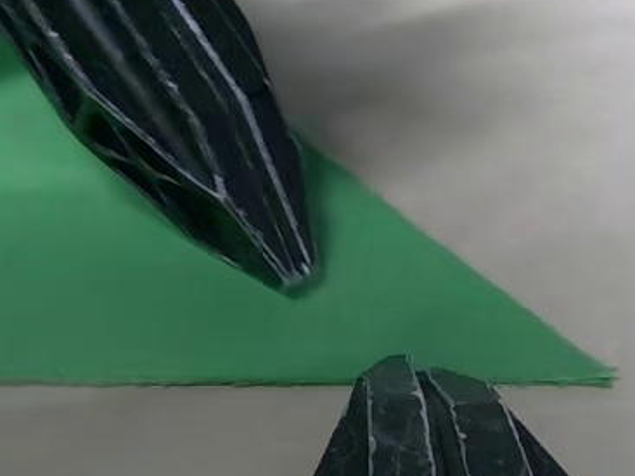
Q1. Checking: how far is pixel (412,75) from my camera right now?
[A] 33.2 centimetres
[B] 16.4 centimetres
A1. B

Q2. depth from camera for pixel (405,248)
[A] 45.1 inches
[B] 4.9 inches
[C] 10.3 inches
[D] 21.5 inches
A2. B

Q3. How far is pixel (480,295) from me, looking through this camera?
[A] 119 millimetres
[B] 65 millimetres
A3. A

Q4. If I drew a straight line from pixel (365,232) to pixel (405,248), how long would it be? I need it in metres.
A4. 0.008 metres

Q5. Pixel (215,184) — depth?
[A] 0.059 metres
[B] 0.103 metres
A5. B

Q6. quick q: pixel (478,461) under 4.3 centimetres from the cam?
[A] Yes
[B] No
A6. B

